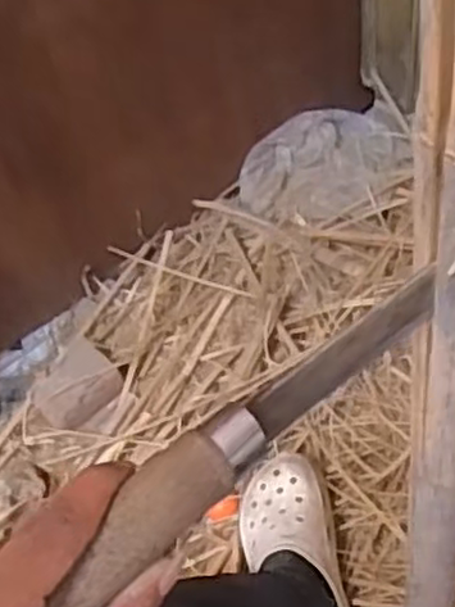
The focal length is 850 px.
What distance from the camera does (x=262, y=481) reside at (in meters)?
0.913

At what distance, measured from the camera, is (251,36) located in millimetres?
1137

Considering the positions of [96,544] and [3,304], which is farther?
[3,304]

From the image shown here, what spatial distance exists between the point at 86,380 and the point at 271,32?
0.503m

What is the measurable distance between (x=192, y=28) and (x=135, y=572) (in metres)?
0.899

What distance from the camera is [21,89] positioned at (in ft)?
3.243

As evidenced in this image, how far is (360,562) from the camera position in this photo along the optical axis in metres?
0.886

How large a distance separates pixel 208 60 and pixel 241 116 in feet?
0.346

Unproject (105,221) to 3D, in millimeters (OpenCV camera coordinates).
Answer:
(-157, -103, 1163)

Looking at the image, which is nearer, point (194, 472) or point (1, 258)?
point (194, 472)

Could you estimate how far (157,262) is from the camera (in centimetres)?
119.9

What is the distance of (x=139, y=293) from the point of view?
3.871ft

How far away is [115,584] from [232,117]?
0.978m

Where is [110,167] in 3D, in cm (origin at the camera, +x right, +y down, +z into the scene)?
(-14.4, -16.6, 112.6)

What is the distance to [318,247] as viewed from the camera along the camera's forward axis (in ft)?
3.836

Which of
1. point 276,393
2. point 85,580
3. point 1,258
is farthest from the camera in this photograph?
point 1,258

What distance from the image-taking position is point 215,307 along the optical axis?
3.800 ft

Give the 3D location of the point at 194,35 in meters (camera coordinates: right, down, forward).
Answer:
(-0.037, -0.319, 1.094)

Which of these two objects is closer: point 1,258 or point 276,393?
point 276,393

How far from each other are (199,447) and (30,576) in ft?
0.245

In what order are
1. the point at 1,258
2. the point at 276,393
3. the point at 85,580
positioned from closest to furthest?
the point at 85,580
the point at 276,393
the point at 1,258

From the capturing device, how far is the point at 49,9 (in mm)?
954

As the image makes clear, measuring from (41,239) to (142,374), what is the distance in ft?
0.694
